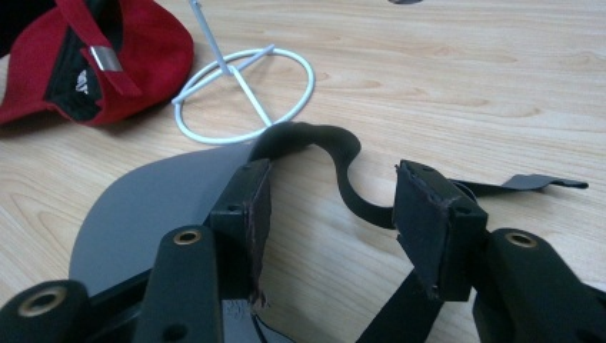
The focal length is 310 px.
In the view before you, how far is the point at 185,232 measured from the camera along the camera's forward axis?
73 millimetres

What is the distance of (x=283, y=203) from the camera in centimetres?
21.4

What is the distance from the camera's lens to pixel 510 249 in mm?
64

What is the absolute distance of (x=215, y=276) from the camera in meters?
0.06

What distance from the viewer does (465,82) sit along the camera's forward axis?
253 millimetres

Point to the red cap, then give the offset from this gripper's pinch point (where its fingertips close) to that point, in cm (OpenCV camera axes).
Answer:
(143,49), offset (-16.1, -12.3, 18.3)

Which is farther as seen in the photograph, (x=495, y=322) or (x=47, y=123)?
(x=47, y=123)

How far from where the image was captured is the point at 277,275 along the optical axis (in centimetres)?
18.4

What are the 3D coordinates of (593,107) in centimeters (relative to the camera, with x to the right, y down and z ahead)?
(20.2, -4.4, 21.4)

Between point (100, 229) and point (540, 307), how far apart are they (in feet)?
0.68

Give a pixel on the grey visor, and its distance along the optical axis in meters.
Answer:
(156,199), 0.185 meters

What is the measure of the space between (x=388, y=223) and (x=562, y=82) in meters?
0.18

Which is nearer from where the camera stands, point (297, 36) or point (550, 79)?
point (550, 79)

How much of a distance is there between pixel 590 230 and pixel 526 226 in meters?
0.03

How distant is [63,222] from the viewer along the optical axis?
0.794ft

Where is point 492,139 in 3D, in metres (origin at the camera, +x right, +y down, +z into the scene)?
(0.132, -0.022, 0.214)

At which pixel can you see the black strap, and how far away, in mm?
(343,177), 199 mm

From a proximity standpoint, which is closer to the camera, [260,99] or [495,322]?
[495,322]

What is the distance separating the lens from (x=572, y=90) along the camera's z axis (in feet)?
0.74

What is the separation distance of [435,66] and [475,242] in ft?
0.79
